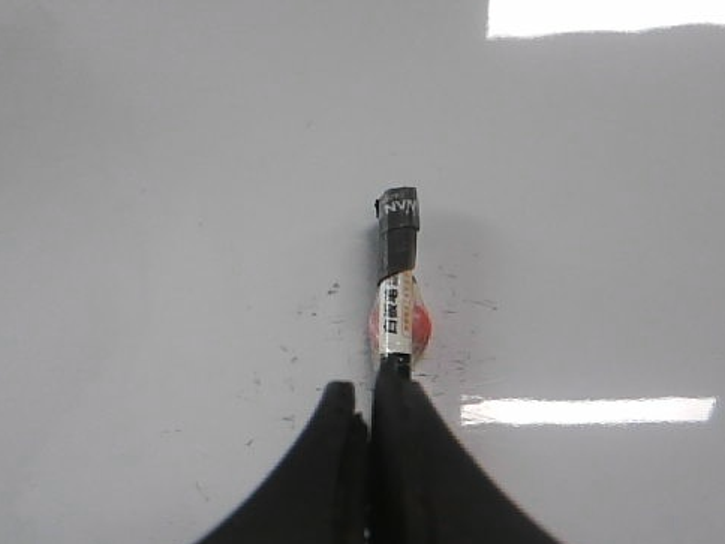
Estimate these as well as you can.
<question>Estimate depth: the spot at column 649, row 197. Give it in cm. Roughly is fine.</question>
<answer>Estimated at 37cm.</answer>
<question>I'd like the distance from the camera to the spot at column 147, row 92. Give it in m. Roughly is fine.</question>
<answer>Estimated at 0.40m.</answer>
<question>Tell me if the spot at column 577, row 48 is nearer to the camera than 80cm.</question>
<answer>yes</answer>
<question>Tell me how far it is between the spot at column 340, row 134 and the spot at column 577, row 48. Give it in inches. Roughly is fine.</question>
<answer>I get 5in.</answer>
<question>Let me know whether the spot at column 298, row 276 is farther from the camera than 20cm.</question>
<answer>yes</answer>
